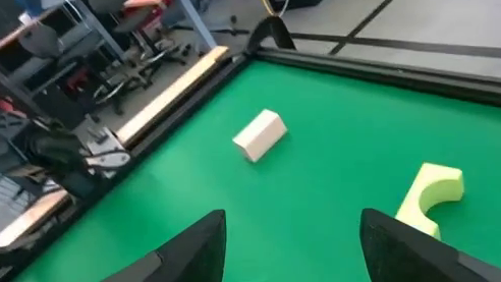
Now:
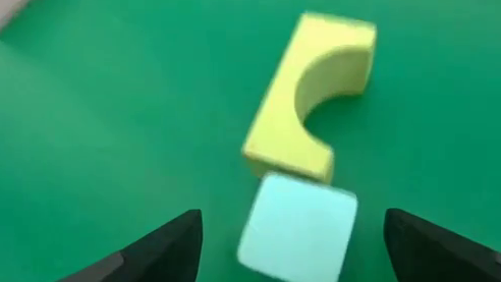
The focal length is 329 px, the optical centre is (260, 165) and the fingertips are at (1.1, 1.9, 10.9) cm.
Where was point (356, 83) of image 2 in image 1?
[455, 195]
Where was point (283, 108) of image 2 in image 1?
[412, 205]
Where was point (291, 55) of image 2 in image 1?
[417, 181]
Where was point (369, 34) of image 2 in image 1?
[457, 173]
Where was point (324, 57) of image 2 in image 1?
[434, 182]
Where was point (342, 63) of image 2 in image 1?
[444, 185]
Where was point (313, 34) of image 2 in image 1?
[427, 172]
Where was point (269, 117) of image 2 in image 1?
[406, 208]
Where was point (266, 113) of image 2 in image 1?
[404, 206]
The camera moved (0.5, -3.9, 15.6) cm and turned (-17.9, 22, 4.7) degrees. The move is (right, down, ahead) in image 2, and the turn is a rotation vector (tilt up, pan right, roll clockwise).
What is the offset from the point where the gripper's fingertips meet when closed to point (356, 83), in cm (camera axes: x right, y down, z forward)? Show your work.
Same point in image 1: (455, 195)
Lens distortion: small
Without the rotation = (455, 195) rotated by (17.9, -22, -4.7) degrees = (310, 83)
Shift in x = 310 - 356 = -46 px
Pixels from centre = 310 - 260 = 50 px
Depth = (focal length · move right - pixels from centre · move ahead) / shift = (329 · 0.5 - 50 · 15.6) / (-46) = (164.5 - 780) / (-46) = -615.5 / (-46) = 13.4 cm
Right of the camera = (x - centre x) · depth / focal length = (356 - 260) · 13.4 / 329 = 3.9 cm
Down from the camera = (y - centre y) · depth / focal length = (83 - 165) · 13.4 / 329 = -3.3 cm
Offset = (right, down, depth) - fingertips = (3.9, -3.3, 13.4) - (1.1, 1.9, 10.9) = (2.8, -5.2, 2.5) cm
If I closed now, would that point be between the fingertips? no
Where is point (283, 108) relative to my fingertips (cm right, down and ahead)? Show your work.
Same point in image 1: (412, 205)
Lens distortion: small
Without the rotation = (412, 205) rotated by (17.9, -22, -4.7) degrees = (275, 94)
Shift in y = 94 - 108 = -14 px
Pixels from centre = 94 - 165 = -71 px
Depth = (focal length · move down - pixels from centre · move ahead) / shift = (329 · (-3.9) - (-71) · 15.6) / (-14) = (-1283.1 - (-1107.6)) / (-14) = -175.5 / (-14) = 12.5 cm
Right of the camera = (x - centre x) · depth / focal length = (283 - 260) · 12.5 / 329 = 0.9 cm
Down from the camera = (y - centre y) · depth / focal length = (108 - 165) · 12.5 / 329 = -2.2 cm
Offset = (right, down, depth) - fingertips = (0.9, -2.2, 12.5) - (1.1, 1.9, 10.9) = (-0.2, -4.1, 1.6) cm
If I closed now, would that point be between the fingertips? no
